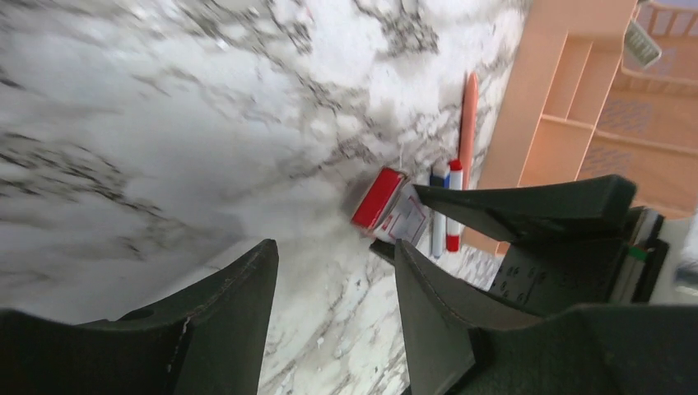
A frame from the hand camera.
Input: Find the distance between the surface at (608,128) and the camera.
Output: 59.2 cm
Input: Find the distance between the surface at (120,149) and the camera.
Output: 10.5 cm
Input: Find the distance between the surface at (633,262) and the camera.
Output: 13.8 cm
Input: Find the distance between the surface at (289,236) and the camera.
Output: 17.9 cm
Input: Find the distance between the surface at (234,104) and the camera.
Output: 13.1 cm
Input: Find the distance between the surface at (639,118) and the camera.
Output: 56.7 cm
